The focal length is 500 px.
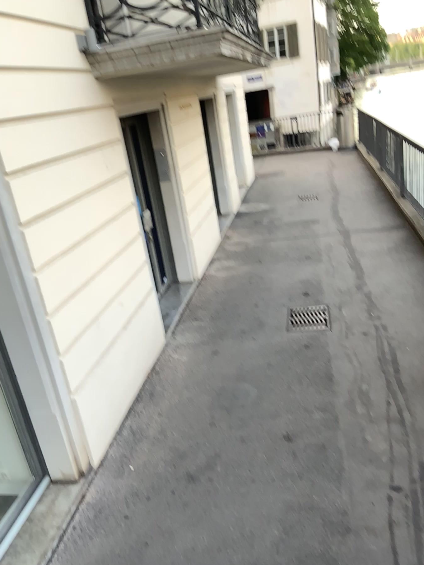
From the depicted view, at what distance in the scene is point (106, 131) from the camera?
3950 mm

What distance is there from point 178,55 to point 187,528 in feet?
10.4

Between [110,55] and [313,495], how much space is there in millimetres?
3297

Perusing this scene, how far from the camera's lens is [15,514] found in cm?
301

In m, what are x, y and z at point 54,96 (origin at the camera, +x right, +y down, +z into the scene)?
(-1.00, -1.18, 3.18)

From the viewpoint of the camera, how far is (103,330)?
12.0ft

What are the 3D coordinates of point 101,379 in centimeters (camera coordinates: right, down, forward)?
(-78, 68, 353)

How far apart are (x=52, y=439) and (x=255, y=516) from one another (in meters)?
1.33

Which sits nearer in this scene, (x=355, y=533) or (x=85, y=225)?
(x=355, y=533)

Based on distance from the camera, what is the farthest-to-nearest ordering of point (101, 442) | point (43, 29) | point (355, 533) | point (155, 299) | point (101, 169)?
point (155, 299), point (101, 169), point (101, 442), point (43, 29), point (355, 533)

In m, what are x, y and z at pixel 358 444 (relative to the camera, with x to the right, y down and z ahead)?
(0.92, 1.03, 3.14)

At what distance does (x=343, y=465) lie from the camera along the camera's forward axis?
3.00 meters

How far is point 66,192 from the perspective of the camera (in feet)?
10.7

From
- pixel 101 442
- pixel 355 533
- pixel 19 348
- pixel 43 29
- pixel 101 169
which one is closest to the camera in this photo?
pixel 355 533

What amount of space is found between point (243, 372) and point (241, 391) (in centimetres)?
28

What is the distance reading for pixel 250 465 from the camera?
312cm

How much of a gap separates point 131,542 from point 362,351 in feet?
7.89

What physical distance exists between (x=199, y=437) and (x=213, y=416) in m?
0.24

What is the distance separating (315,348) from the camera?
435 cm

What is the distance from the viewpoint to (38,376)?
2949 mm

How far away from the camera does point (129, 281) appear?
421cm

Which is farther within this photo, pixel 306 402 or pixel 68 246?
pixel 306 402
